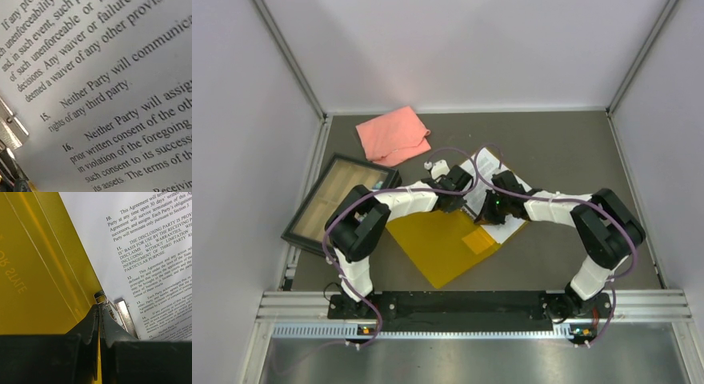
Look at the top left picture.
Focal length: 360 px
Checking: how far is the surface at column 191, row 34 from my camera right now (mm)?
92mm
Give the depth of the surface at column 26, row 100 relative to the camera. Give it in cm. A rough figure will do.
12cm
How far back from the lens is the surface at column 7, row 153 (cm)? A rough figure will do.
14cm
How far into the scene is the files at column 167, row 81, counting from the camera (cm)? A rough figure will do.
10cm
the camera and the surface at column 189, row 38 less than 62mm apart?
no
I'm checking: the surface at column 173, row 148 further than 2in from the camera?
yes
